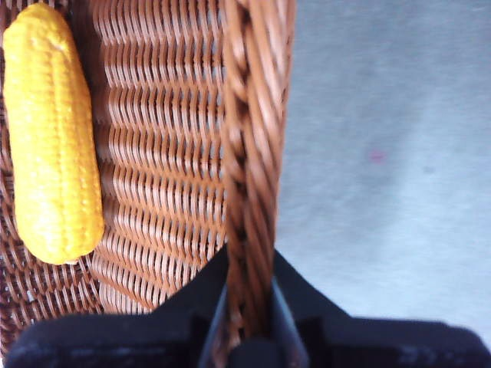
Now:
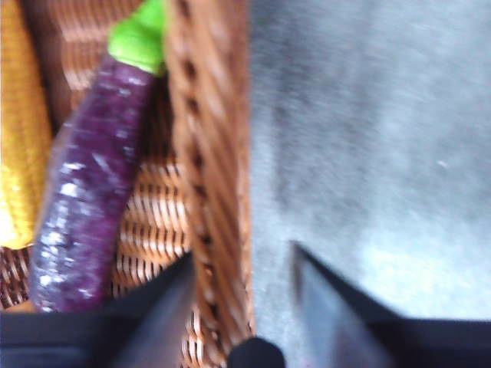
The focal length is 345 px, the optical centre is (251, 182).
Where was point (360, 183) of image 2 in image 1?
[421, 22]
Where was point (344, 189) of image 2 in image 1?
[411, 25]
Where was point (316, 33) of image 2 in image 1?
out of view
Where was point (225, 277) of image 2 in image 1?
on the gripper
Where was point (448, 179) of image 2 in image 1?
[464, 20]
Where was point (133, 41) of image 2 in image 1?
out of view
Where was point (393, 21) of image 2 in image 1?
out of view
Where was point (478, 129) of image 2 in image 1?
out of view
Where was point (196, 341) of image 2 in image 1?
on the gripper
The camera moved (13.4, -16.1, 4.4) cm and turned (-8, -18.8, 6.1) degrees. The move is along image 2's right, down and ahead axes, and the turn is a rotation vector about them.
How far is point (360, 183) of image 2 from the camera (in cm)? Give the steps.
Same point in image 1: (421, 22)
Lens distortion: small
Corrected for the turn = (421, 22) rotated by (8, 18.8, -6.1) degrees = (595, -130)
Disparity in y = -130 - 183 = -313 px
Pixels from centre = -130 - 182 = -312 px
Depth = (focal length * move down - pixels from centre * move ahead) / disparity = (345 * (-16.1) - (-312) * 4.4) / (-313) = (-5554.5 - (-1372.8)) / (-313) = -4181.7 / (-313) = 13.4 cm
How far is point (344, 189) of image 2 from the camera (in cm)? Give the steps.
Same point in image 1: (411, 25)
Lens distortion: small
Corrected for the turn = (411, 25) rotated by (8, 18.8, -6.1) degrees = (578, -120)
Disparity in y = -120 - 189 = -309 px
Pixels from centre = -120 - 182 = -302 px
Depth = (focal length * move down - pixels from centre * move ahead) / disparity = (345 * (-16.1) - (-302) * 4.4) / (-309) = (-5554.5 - (-1328.8)) / (-309) = -4225.7 / (-309) = 13.7 cm
